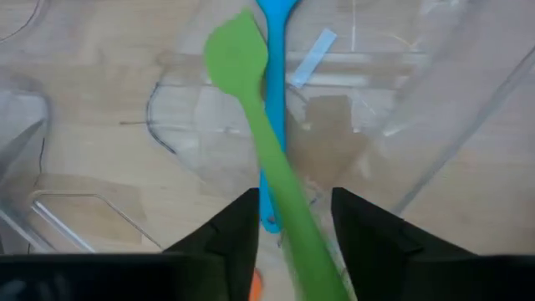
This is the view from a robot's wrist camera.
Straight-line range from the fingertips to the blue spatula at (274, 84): 9.1 centimetres.
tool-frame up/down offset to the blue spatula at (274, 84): Up 3.5 centimetres.
